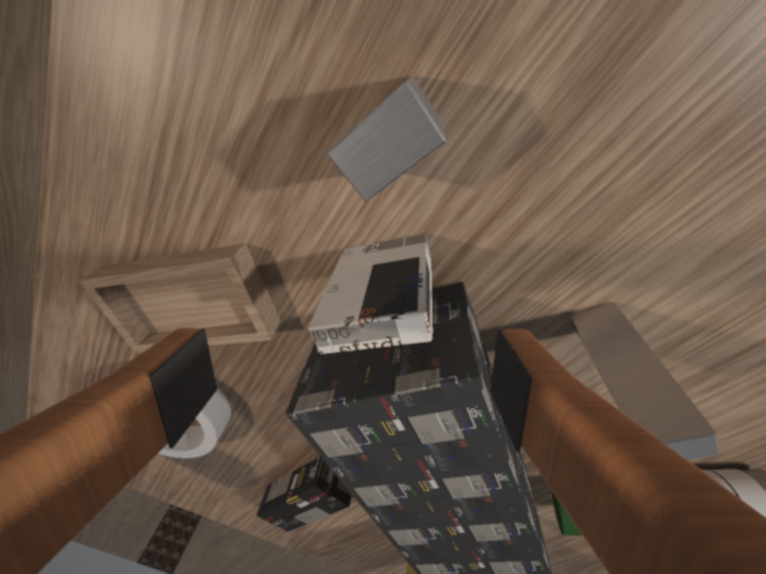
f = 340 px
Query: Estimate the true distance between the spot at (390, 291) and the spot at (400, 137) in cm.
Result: 6
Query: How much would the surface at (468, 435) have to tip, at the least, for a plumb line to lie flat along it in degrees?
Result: 90
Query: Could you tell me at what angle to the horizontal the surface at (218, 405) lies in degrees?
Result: 90
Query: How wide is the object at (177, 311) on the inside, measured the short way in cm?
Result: 5
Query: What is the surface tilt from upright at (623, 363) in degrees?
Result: 0
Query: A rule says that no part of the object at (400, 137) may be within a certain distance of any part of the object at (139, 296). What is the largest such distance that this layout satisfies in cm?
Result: 9
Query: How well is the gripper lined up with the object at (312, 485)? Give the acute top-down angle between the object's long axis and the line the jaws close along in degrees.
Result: 45
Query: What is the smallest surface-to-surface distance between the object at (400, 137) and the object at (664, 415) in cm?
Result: 13
